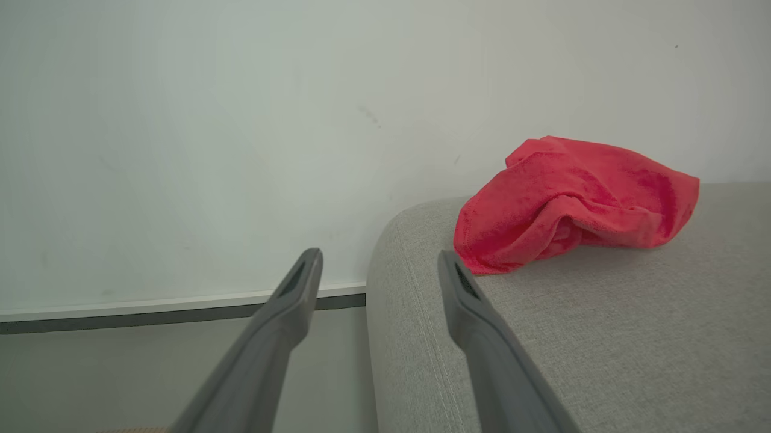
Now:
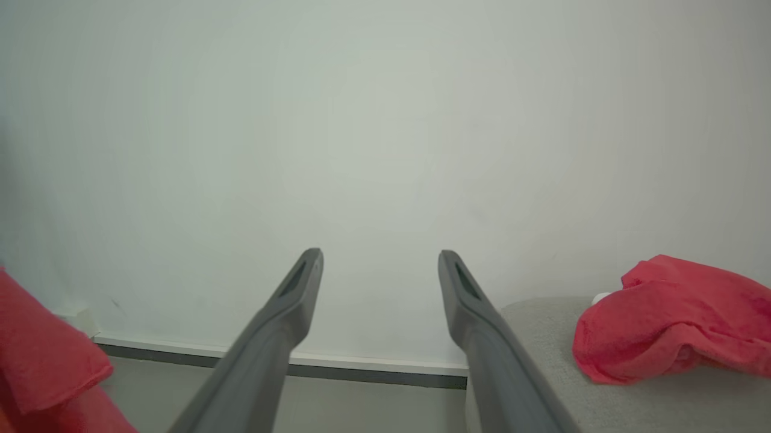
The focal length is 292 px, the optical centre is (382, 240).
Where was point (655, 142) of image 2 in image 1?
[552, 21]
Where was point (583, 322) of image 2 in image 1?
[464, 213]
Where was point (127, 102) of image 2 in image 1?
out of view
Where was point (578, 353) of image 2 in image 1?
[459, 247]
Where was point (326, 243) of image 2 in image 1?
[182, 157]
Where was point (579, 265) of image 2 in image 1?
[475, 167]
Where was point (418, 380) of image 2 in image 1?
[325, 304]
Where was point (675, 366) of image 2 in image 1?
[555, 247]
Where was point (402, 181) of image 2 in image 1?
[266, 66]
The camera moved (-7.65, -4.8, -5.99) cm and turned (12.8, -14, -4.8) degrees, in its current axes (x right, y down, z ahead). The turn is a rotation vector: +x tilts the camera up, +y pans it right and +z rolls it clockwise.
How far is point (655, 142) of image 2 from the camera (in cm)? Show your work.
In image 1: (552, 21)
Lens distortion: too large to triangulate
Estimated depth: about 46.7 cm
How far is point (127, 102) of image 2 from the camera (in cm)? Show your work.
In image 1: out of view, so can't triangulate
Estimated depth: about 56.0 cm
